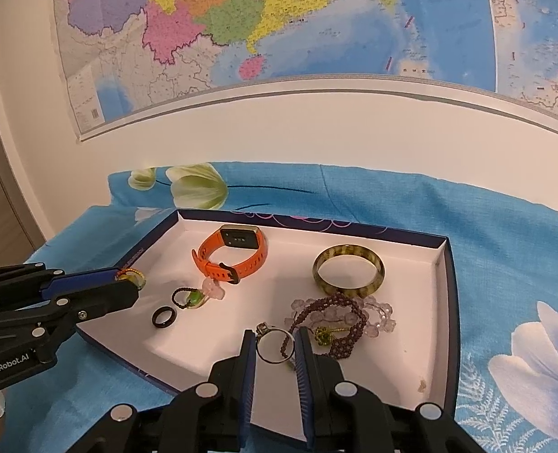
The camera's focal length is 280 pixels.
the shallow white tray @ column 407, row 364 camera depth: 153 mm
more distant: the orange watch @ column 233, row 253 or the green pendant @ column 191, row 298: the orange watch
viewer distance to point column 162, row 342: 194 mm
